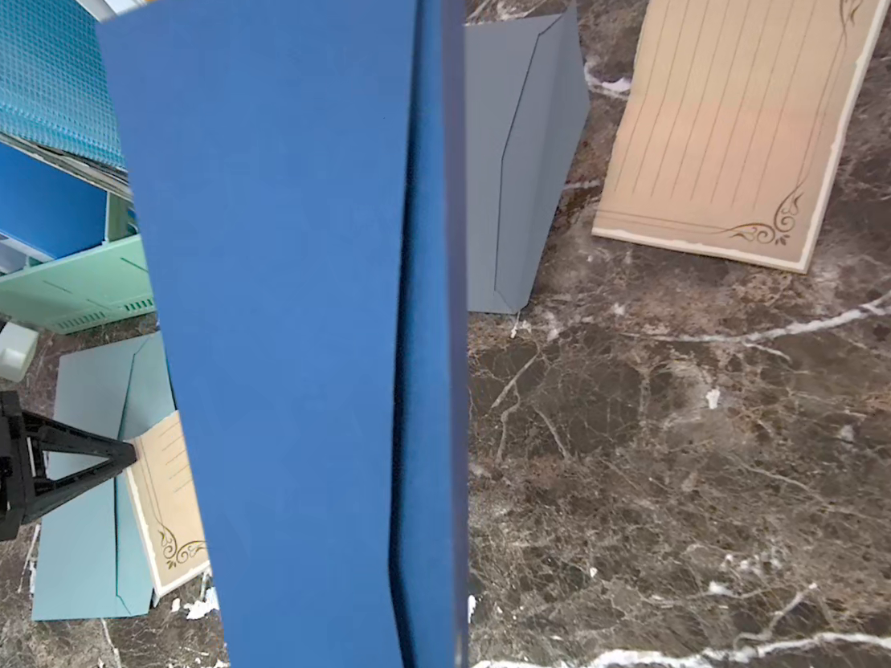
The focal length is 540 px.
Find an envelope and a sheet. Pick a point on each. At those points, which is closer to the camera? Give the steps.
Envelope: at (303, 197), depth: about 11.0 cm
Sheet: at (763, 20), depth: about 33.9 cm
Compare the depths: 11.0 < 33.9
Answer: envelope
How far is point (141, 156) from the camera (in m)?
0.132
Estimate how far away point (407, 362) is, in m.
0.107
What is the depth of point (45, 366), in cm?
51.4
